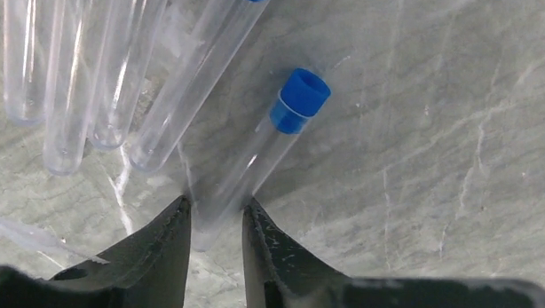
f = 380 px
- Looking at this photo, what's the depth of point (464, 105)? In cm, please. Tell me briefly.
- Point (464, 105) appears at a camera distance of 12.9 cm.
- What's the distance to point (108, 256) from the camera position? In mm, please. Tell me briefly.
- Relative to the camera, point (108, 256) sits at a depth of 83 mm.
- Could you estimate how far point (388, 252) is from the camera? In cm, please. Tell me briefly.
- From the viewpoint of this photo, point (388, 252) is 17.6 cm away.
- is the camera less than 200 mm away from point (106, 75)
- Yes.
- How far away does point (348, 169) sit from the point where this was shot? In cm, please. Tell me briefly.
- From where the picture was taken, point (348, 169) is about 14.3 cm away.
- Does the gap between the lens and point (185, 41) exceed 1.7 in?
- Yes.
